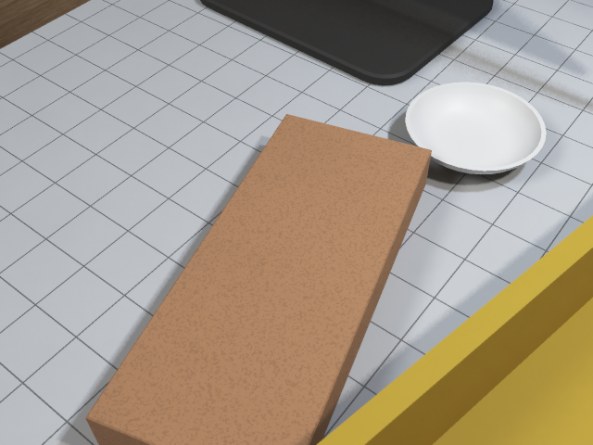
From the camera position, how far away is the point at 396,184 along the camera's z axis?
411 mm

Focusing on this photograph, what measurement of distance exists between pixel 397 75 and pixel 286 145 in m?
0.134

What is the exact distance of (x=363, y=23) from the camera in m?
0.568

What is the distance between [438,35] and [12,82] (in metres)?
0.337

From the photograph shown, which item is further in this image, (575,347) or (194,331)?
(575,347)

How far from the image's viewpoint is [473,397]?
33.2 centimetres

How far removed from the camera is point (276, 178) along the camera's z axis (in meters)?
0.416

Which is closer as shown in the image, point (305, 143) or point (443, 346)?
point (443, 346)

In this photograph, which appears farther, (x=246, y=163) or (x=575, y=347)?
(x=246, y=163)

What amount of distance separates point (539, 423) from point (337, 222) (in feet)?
0.480

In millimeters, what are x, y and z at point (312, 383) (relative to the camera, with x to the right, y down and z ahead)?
(8, 75, 322)

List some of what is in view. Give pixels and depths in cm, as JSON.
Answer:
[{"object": "bowl", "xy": [475, 127], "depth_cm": 48.7}]

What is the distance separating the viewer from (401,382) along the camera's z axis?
0.894 ft

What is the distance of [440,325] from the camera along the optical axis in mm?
380

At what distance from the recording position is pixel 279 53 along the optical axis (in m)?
0.559

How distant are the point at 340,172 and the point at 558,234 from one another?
0.139m

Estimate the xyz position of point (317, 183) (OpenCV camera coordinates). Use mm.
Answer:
(12, -23, 412)

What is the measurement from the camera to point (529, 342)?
34.5cm
